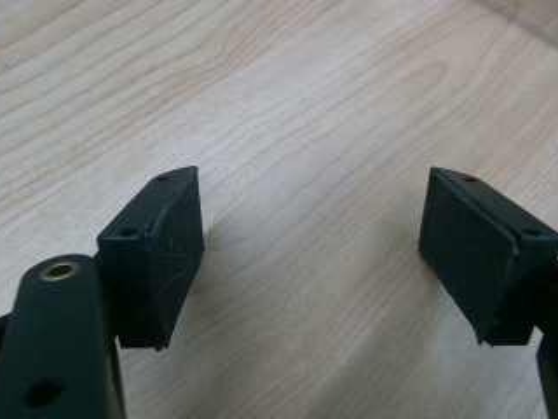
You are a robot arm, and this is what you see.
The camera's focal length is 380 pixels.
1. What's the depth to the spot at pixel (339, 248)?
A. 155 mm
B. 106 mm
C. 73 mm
B
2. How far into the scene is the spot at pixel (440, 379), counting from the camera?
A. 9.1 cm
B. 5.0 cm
A
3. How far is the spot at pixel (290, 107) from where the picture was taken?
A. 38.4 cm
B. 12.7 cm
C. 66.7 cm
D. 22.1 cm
B
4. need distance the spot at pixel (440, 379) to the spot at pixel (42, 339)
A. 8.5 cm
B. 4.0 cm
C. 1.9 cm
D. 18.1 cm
A
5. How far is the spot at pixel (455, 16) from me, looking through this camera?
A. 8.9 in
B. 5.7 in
B
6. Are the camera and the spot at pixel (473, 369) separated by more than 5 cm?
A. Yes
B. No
A
